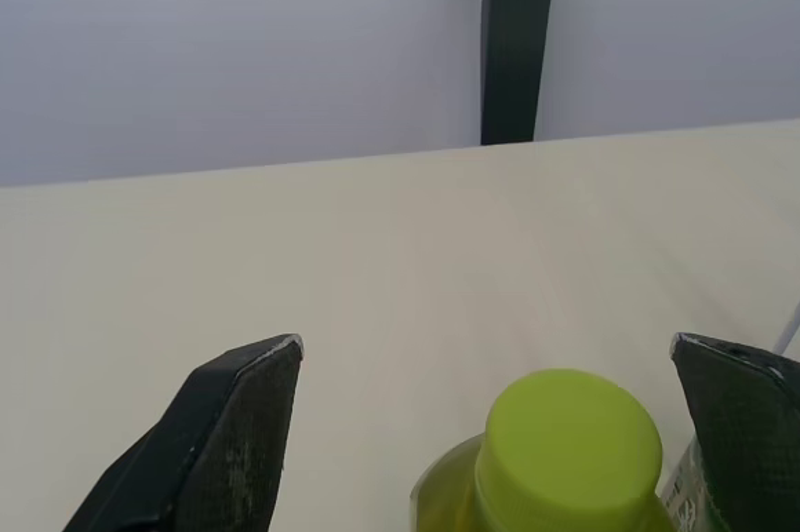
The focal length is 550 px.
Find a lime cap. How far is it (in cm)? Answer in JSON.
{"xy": [568, 465], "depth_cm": 8.4}
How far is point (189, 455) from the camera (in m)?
0.060
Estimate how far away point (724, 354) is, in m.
0.087
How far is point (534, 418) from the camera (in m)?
0.090
